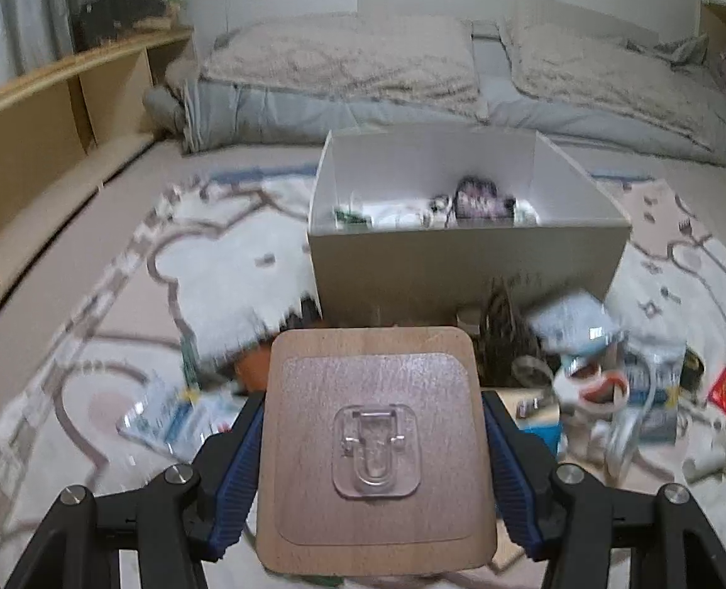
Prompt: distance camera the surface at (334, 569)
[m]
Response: 0.078 metres.

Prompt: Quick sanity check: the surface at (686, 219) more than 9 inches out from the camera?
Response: Yep.

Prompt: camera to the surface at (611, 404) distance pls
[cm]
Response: 23.2 centimetres.

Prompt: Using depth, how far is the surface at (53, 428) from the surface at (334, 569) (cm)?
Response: 33.1 centimetres.

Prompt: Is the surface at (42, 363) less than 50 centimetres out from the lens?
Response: Yep.

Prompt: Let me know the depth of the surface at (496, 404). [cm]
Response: 10.2 centimetres.

